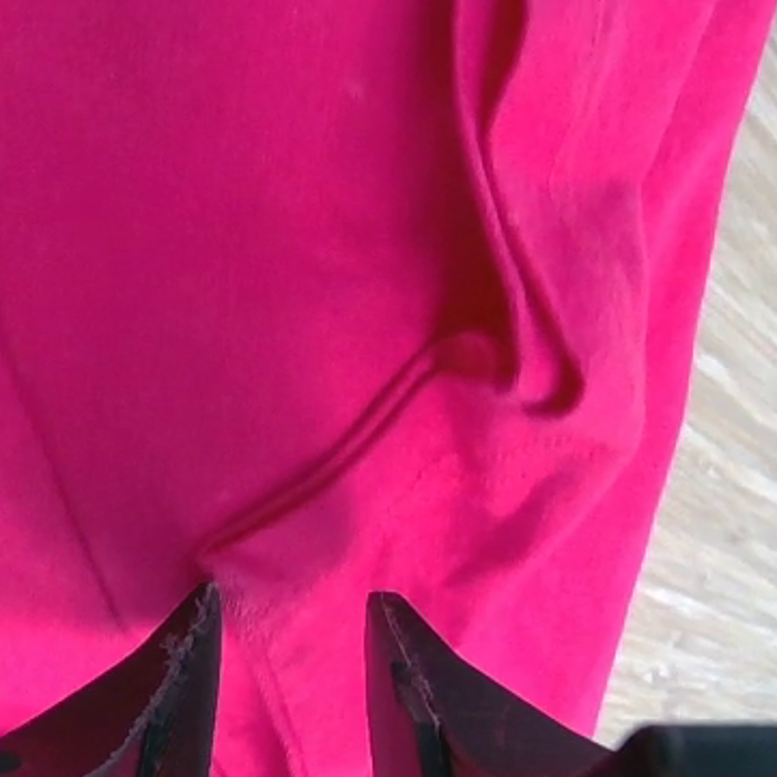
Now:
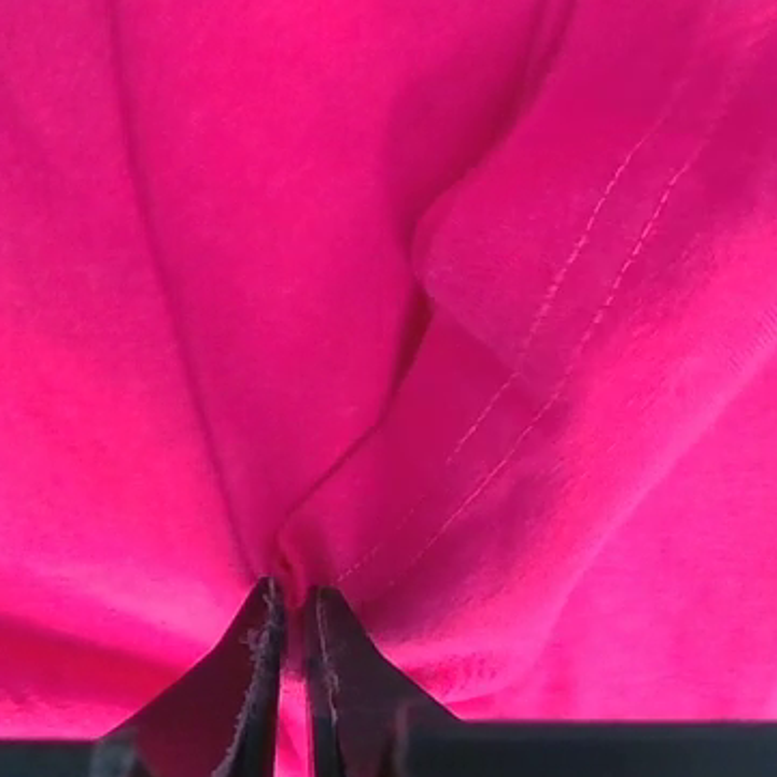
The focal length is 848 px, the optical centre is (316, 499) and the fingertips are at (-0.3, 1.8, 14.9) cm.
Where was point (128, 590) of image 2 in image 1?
[2, 686]
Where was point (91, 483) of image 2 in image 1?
out of view
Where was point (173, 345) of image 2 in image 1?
[45, 464]
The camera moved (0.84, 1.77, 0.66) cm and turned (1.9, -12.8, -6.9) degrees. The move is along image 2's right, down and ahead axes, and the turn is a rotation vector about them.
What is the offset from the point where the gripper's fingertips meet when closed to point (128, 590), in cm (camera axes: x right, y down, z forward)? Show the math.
Same point in image 1: (2, 686)
Lens distortion: small
Without the rotation = (2, 686) rotated by (-1.9, 12.8, 6.9) degrees = (182, 678)
Disparity in y = 678 - 590 = 88 px
Pixels from centre = 678 - 499 = 179 px
Depth = (focal length × move down - pixels from centre × move ahead) / disparity = (848 × 1.77 - 179 × 0.66) / 88 = (1500.96 - 118.14) / 88 = 1382.82 / 88 = 15.7 cm
Right of the camera = (x - centre x) × depth / focal length = (128 - 316) × 15.7 / 848 = -3.5 cm
Down from the camera = (y - centre y) × depth / focal length = (590 - 499) × 15.7 / 848 = 1.7 cm
From the fingertips = (right, down, depth) - fingertips = (-3.5, 1.7, 15.7) - (-0.3, 1.8, 14.9) = (-3.2, -0.1, 0.8) cm
If I closed now, would that point be between the fingertips? maybe
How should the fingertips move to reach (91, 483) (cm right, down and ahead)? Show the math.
Same point in image 1: out of view, so can't triangulate
Estimated depth ≈ 14.2 cm
Right of the camera = (x - centre x) × depth / focal length = (91 - 316) × 14.2 / 848 = -3.8 cm
Down from the camera = (y - centre y) × depth / focal length = (483 - 499) × 14.2 / 848 = -0.3 cm
From the fingertips = (right, down, depth) - fingertips = (-3.8, -0.3, 14.2) - (-0.3, 1.8, 14.9) = (-3.5, -2.1, -0.7) cm
If I closed now, would that point be between the fingertips? no
